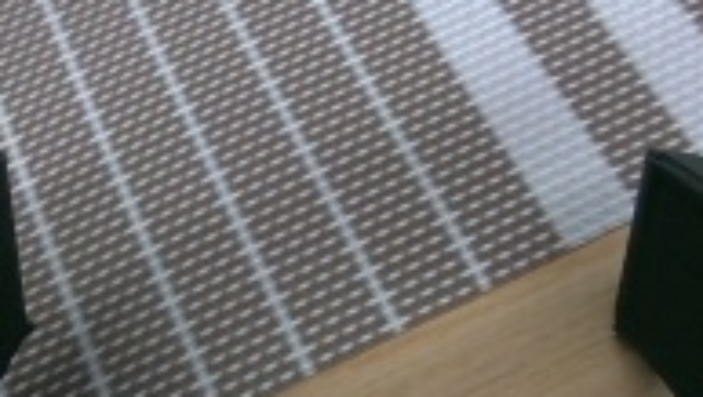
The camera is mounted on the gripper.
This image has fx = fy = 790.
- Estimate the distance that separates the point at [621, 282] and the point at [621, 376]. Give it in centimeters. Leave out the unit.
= 1.2
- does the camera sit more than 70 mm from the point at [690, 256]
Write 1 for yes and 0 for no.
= 1
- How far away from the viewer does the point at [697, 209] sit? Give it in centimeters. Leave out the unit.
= 8.4
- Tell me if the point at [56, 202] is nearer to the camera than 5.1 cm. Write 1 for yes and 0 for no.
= 0
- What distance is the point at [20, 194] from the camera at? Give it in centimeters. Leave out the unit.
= 11.3
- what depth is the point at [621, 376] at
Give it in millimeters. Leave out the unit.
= 104
